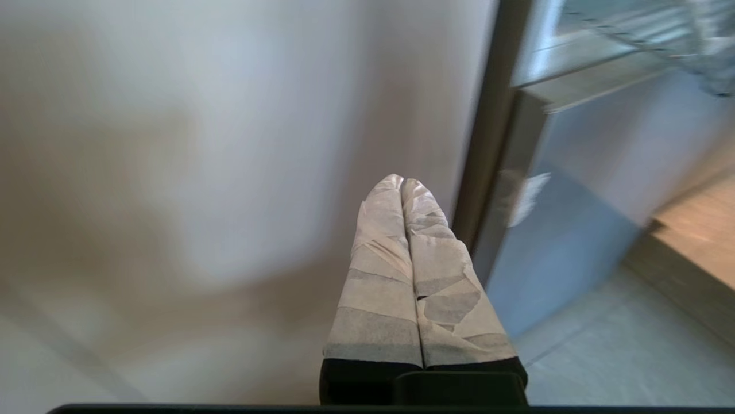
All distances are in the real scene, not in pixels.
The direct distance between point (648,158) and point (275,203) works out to sixty-seven centimetres.
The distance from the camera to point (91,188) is thirty centimetres.
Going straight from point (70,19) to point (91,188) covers twelve centimetres.
